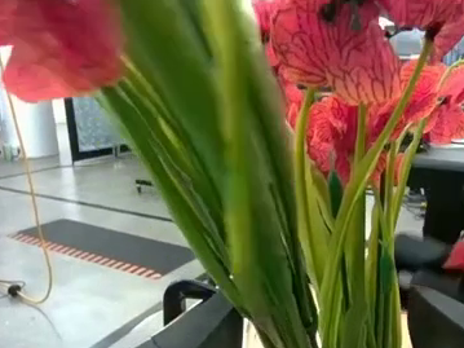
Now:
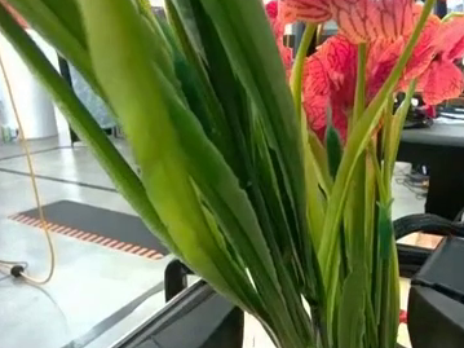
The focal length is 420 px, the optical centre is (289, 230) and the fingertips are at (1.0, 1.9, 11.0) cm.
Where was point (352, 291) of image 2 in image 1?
[353, 324]
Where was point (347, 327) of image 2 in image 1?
out of view
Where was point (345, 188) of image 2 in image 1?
[345, 226]
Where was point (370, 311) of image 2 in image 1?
[372, 342]
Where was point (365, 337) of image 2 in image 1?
out of view
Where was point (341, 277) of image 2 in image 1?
[343, 310]
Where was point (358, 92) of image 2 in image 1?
[359, 142]
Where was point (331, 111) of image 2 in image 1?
[335, 157]
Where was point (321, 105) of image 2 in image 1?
[327, 150]
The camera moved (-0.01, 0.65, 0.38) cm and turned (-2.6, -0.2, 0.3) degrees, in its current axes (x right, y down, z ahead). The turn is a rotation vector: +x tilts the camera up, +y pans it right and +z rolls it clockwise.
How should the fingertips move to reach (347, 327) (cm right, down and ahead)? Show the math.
Match in image 1: out of view, so can't triangulate
Depth ≈ 12.1 cm
Right of the camera = (x - centre x) · depth / focal length = (347 - 289) · 12.1 / 420 = 1.7 cm
Down from the camera = (y - centre y) · depth / focal length = (327 - 230) · 12.1 / 420 = 2.8 cm
Offset = (right, down, depth) - fingertips = (1.7, 2.8, 12.1) - (1.0, 1.9, 11.0) = (0.7, 0.9, 1.1) cm
Would the fingertips close on that exact spot? maybe
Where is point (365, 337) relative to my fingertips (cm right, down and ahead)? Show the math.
Match in image 1: out of view, so can't triangulate
Depth ≈ 12.8 cm
Right of the camera = (x - centre x) · depth / focal length = (365 - 289) · 12.8 / 420 = 2.3 cm
Down from the camera = (y - centre y) · depth / focal length = (337 - 230) · 12.8 / 420 = 3.3 cm
Offset = (right, down, depth) - fingertips = (2.3, 3.3, 12.8) - (1.0, 1.9, 11.0) = (1.3, 1.4, 1.8) cm
Would the fingertips close on that exact spot? no
